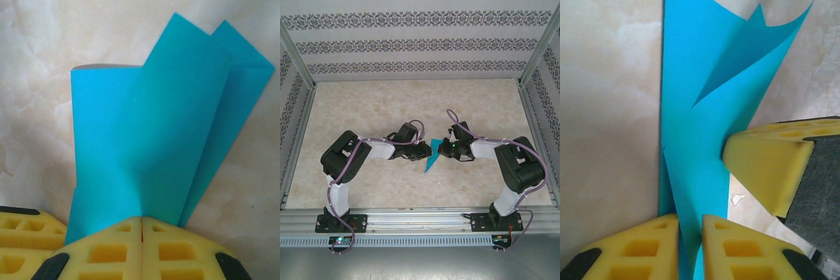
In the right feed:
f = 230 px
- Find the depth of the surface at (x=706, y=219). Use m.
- around 0.086m
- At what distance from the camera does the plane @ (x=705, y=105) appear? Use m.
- around 0.098m
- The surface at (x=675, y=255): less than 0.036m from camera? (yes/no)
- no
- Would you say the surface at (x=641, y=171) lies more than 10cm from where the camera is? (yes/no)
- no
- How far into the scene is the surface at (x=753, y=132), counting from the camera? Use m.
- around 0.115m
